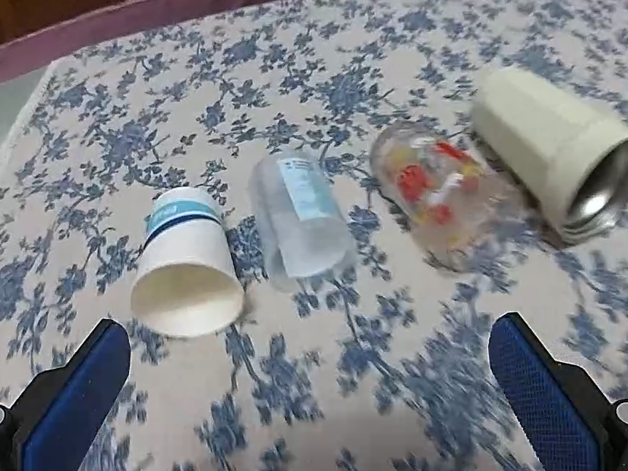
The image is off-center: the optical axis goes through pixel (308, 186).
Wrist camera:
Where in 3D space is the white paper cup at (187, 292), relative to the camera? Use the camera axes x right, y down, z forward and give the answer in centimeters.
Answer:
[-7.4, 5.9, 25.9]
